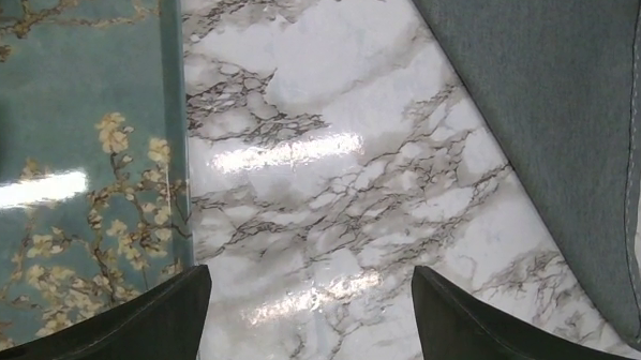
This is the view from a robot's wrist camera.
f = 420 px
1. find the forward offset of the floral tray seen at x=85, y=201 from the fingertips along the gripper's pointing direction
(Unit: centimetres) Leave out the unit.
9.6
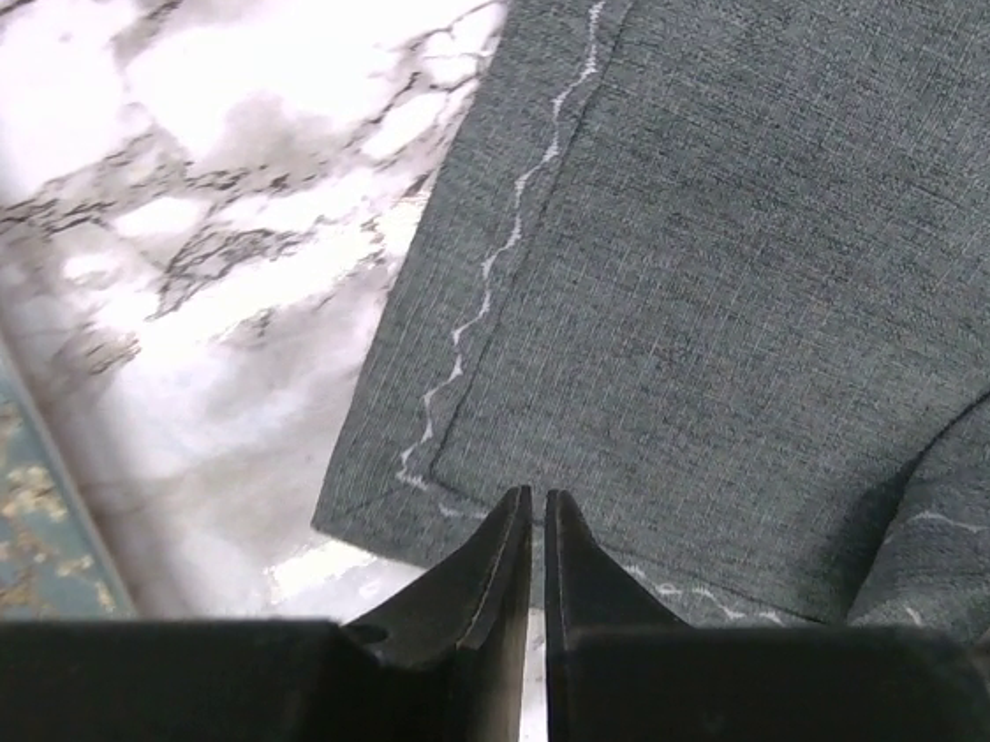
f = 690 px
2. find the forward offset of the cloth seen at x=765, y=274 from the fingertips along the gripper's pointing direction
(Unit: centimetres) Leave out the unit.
6.9
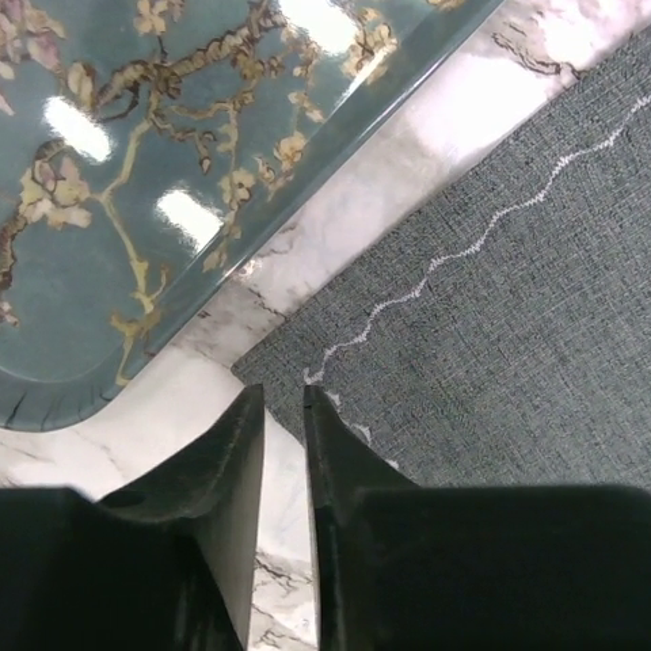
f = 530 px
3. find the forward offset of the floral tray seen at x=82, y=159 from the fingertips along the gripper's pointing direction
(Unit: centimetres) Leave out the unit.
6.3
